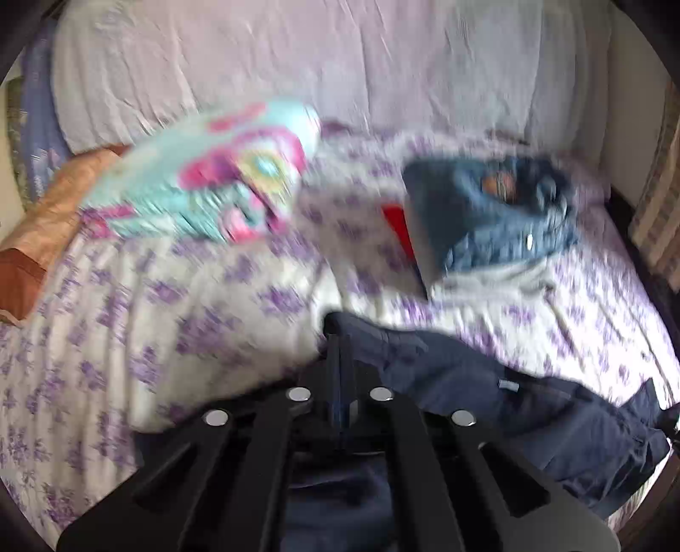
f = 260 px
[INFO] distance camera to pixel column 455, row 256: 25 cm
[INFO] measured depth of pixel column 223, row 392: 20 cm
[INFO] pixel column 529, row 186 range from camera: 25 cm
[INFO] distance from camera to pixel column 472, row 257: 25 cm
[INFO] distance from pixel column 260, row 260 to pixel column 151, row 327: 16 cm
